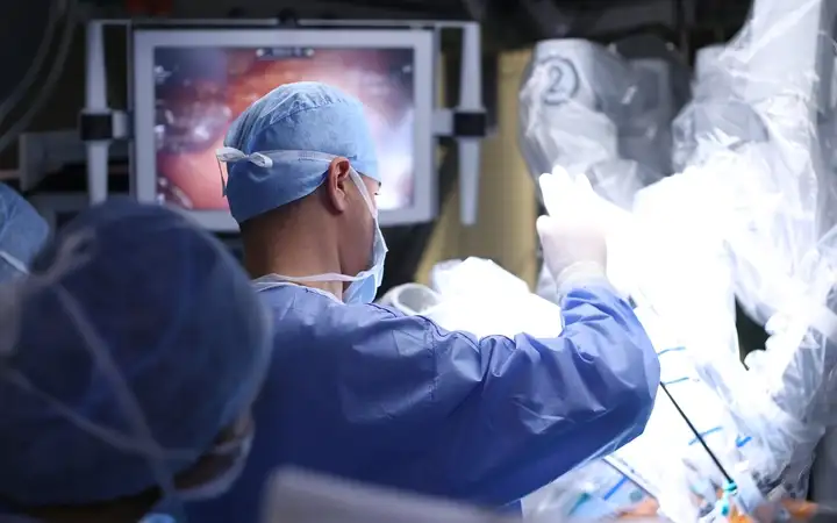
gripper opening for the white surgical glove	0.09 m
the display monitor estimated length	0.56 m
